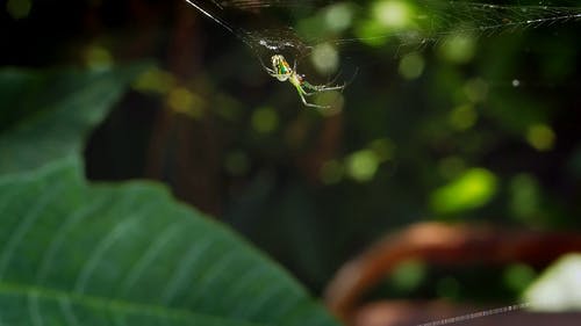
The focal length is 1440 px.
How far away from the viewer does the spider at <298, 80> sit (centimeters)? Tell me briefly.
Depth: 27.1 centimeters.

